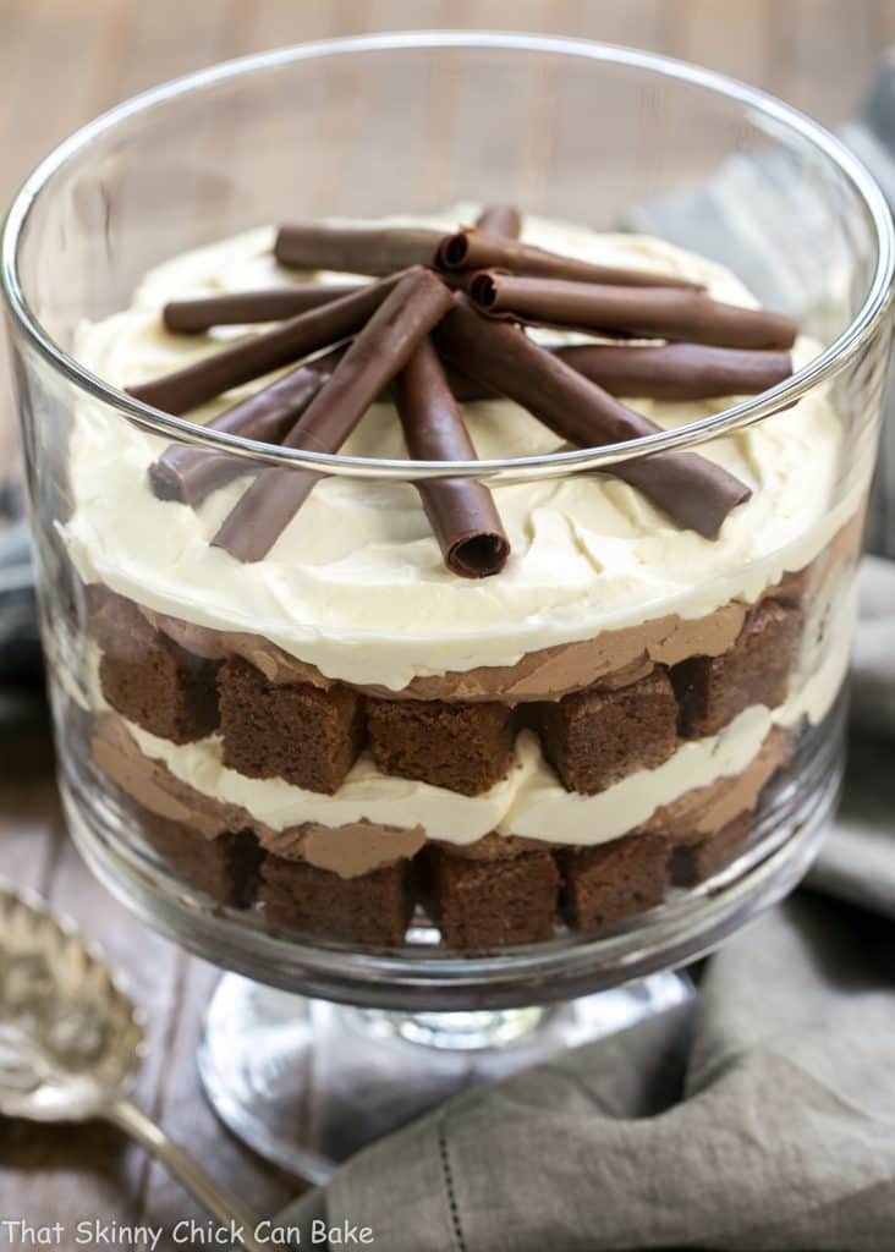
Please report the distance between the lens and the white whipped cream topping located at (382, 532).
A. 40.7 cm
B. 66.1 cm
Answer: B
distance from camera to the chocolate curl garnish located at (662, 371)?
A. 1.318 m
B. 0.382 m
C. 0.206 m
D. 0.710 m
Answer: D
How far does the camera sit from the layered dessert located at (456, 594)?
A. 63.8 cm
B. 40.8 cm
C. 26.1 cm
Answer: A
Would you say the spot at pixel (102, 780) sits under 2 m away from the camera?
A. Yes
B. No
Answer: A
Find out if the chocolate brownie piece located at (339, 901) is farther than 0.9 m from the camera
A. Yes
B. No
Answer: B
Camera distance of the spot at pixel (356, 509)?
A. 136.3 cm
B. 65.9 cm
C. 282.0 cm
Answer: B
